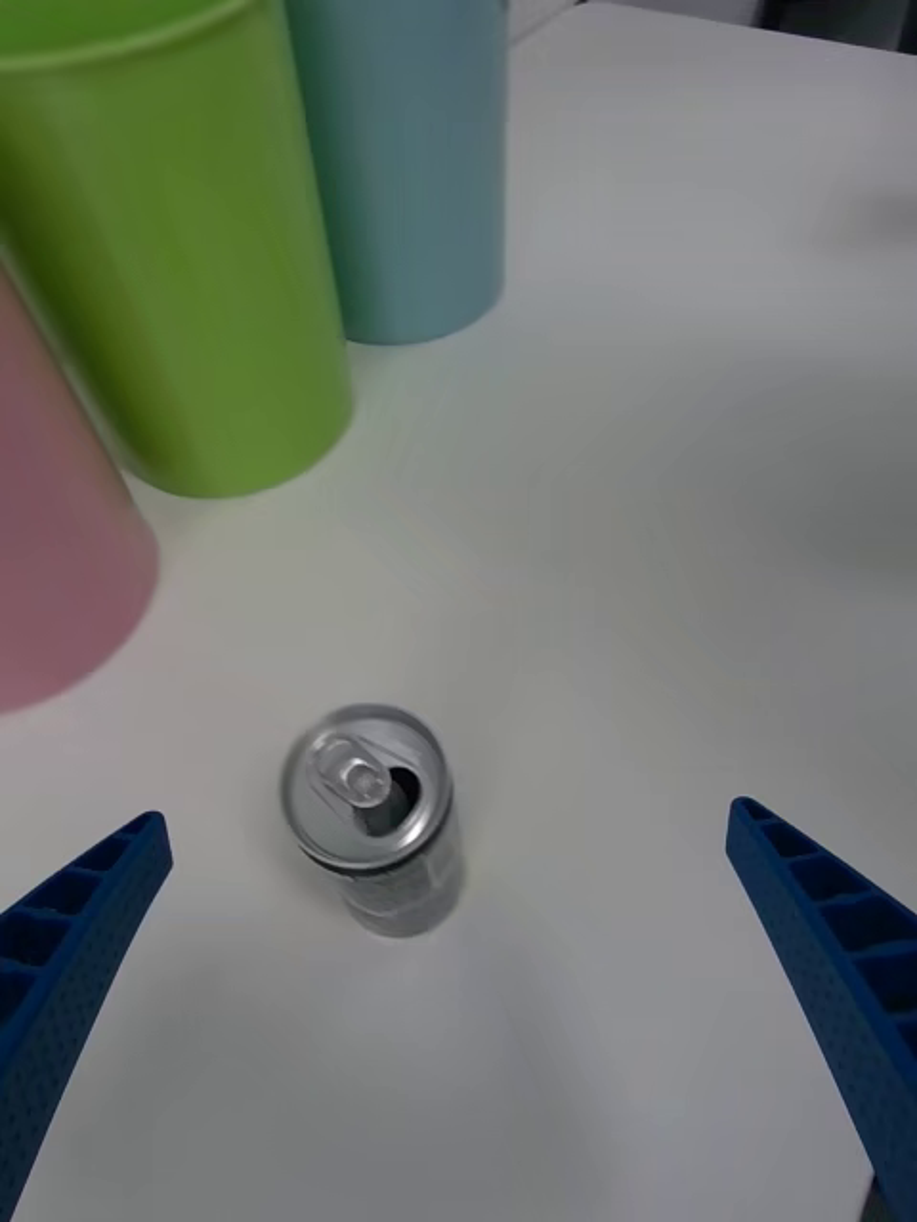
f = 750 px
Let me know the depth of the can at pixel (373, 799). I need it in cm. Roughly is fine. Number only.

22

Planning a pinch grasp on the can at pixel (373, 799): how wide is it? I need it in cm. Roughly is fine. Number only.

5

